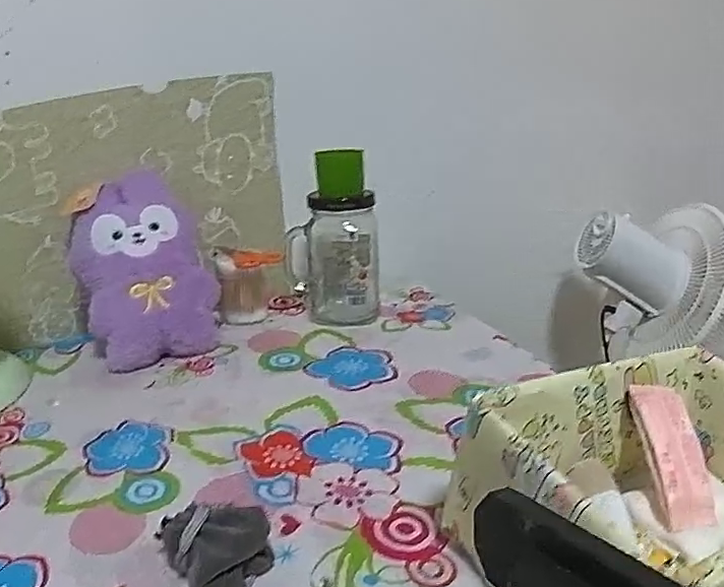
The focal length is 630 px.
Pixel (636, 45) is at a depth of 36.5 in.
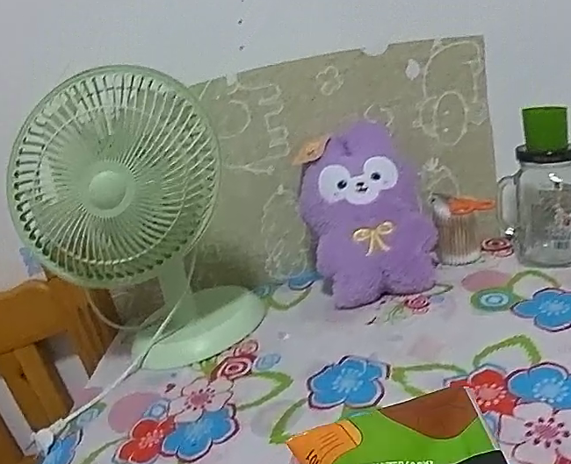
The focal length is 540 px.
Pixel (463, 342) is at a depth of 18.3 in.
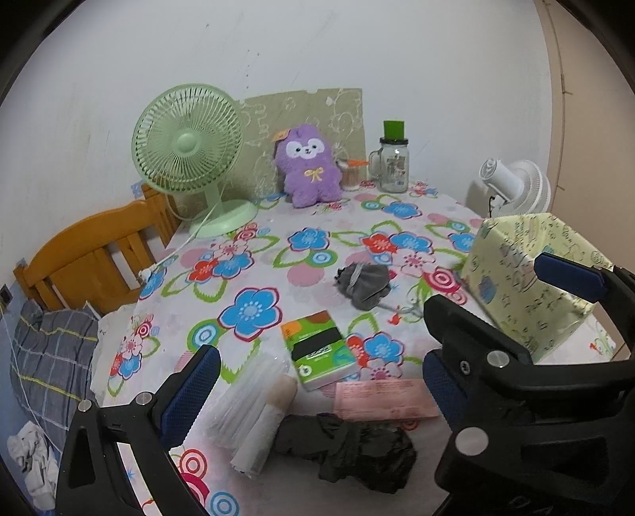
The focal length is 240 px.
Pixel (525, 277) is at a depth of 6.9 in.
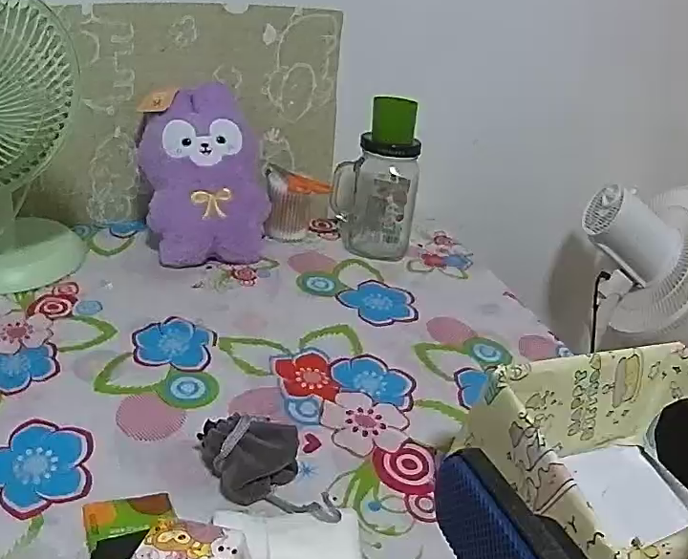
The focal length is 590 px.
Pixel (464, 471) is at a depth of 4.2 in.
